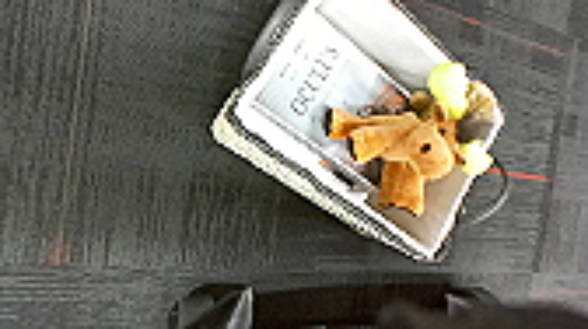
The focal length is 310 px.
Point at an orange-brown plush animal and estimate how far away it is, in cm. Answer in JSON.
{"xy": [411, 141], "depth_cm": 38.9}
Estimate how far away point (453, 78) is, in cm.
36.9
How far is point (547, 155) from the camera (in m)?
0.824
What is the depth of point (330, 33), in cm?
48.6
